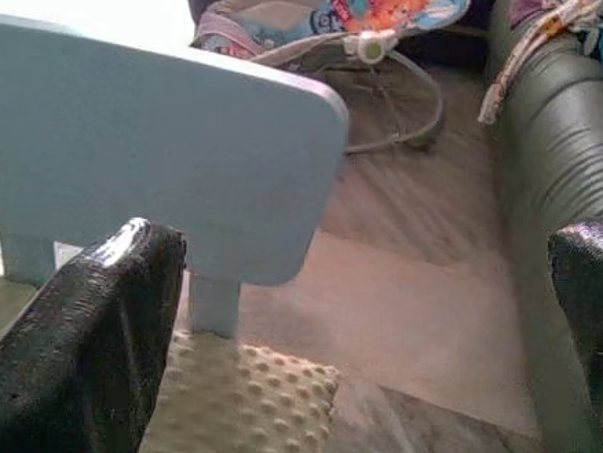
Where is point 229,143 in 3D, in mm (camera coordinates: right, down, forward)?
(-57, -66, 448)

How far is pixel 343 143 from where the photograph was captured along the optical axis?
0.433m

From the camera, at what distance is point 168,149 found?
45.9 cm

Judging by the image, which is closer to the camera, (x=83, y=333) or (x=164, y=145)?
(x=83, y=333)

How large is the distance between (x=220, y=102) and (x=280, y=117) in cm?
4.7

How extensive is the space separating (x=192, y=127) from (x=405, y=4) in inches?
45.51

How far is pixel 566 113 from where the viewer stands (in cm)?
91.8

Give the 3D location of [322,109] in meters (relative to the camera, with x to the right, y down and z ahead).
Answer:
(0.017, -0.088, 0.421)

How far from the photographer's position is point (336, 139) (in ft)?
1.413

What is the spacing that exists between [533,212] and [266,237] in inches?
24.35

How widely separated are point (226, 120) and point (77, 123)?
125mm

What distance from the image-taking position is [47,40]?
43.1 cm

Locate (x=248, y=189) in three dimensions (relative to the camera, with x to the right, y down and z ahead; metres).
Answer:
(-0.043, -0.031, 0.466)

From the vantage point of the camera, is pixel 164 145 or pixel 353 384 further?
pixel 353 384

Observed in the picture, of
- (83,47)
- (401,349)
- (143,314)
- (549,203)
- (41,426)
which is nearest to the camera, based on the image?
(41,426)

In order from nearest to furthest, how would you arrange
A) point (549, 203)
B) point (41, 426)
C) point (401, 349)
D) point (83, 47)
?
point (41, 426) < point (83, 47) < point (549, 203) < point (401, 349)

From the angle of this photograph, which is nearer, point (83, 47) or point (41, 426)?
point (41, 426)

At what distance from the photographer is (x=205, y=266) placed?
517 millimetres

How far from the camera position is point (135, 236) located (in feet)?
0.300

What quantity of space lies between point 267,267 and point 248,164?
10.2 centimetres

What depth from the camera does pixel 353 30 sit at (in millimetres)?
1468

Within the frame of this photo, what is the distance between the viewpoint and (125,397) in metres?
0.080

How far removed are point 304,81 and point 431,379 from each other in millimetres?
721
